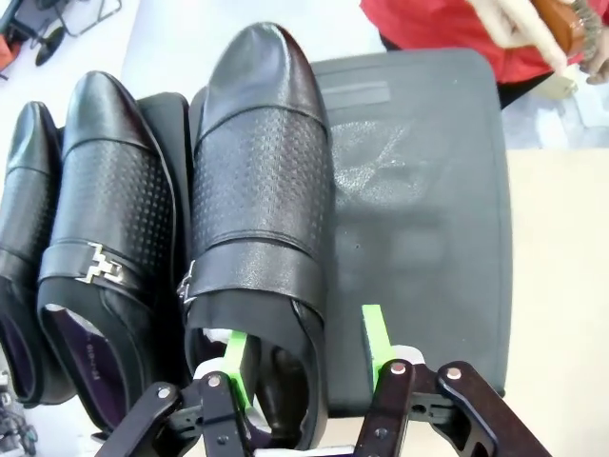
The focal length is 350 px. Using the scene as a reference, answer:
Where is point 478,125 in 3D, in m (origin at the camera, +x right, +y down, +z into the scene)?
(0.111, -0.070, 0.196)

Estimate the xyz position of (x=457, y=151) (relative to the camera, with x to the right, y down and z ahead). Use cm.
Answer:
(9.7, -5.2, 20.2)

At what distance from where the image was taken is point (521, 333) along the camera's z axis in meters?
0.270

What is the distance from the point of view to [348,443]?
11.39 inches

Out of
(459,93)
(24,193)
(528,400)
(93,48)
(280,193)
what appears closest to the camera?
(280,193)

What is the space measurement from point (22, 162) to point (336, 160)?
0.267 metres

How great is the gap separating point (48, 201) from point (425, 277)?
0.300 metres

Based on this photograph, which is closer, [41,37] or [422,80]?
[422,80]

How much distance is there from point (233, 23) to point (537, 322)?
1.752m

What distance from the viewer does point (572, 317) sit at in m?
0.259

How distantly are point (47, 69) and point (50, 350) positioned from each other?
8.782 feet

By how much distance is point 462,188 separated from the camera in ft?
0.672

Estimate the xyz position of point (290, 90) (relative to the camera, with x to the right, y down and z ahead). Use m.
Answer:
(-0.008, -0.078, 0.177)

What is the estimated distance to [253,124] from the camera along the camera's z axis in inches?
6.82

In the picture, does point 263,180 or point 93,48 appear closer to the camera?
point 263,180

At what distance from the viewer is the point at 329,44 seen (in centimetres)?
134.4

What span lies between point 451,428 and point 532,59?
470 millimetres

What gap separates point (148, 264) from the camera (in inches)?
7.92

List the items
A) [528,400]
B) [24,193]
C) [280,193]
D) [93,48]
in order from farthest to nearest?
[93,48]
[528,400]
[24,193]
[280,193]

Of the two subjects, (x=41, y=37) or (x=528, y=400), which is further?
(x=41, y=37)

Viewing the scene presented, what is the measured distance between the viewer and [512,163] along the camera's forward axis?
0.291m

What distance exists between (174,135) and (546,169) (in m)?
0.339

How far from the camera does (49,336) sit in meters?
0.182
